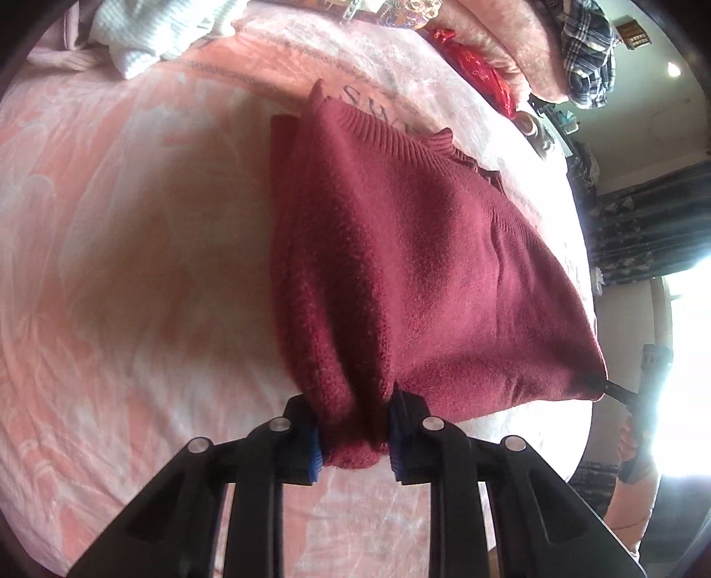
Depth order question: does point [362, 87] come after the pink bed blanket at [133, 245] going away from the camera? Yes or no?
Yes.

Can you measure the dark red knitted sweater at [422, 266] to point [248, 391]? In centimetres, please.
Around 13.4 centimetres.

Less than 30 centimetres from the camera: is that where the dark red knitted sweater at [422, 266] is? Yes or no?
Yes.

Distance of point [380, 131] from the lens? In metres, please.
Around 0.191 metres.

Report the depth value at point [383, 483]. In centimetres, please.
Around 18.7 centimetres.

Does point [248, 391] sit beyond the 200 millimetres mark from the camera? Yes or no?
No.

